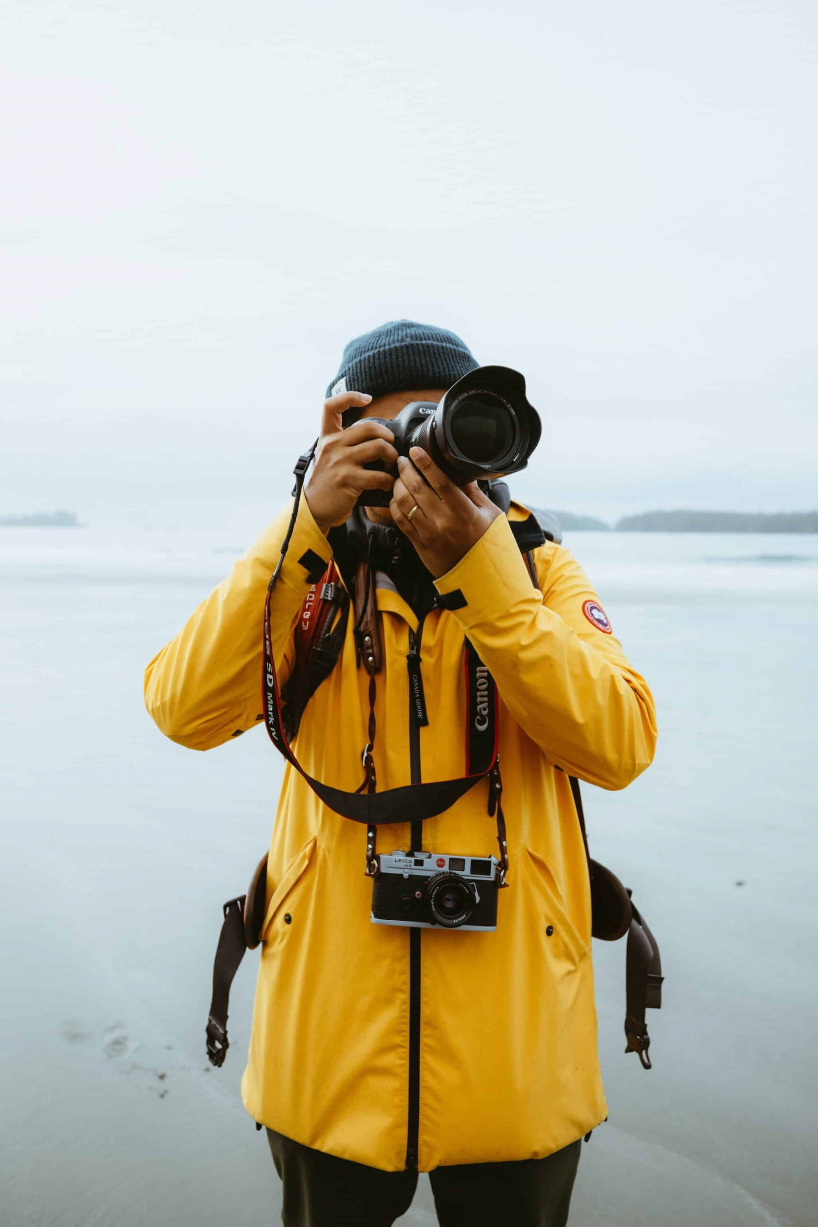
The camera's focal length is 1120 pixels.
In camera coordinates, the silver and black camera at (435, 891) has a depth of one hundred seventeen centimetres.
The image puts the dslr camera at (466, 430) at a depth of one hundred sixteen centimetres.
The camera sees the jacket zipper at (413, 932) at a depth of one hundred twenty-one centimetres.
